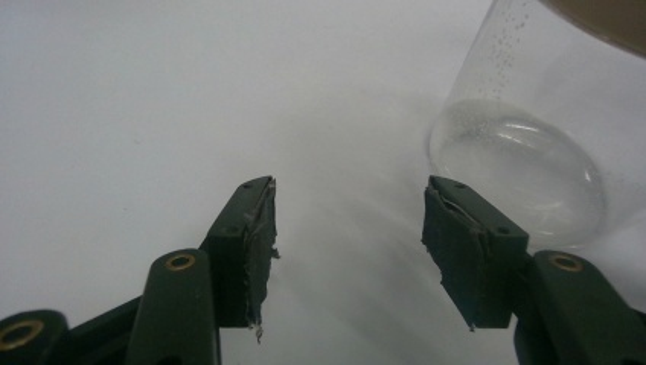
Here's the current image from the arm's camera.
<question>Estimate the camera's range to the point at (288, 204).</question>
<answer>132 millimetres</answer>
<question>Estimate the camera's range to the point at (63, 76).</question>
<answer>165 millimetres</answer>
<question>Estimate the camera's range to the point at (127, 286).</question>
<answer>111 millimetres</answer>
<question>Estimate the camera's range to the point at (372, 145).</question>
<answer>152 millimetres</answer>
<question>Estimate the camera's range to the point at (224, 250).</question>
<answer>67 millimetres</answer>
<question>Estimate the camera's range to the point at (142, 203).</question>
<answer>128 millimetres</answer>
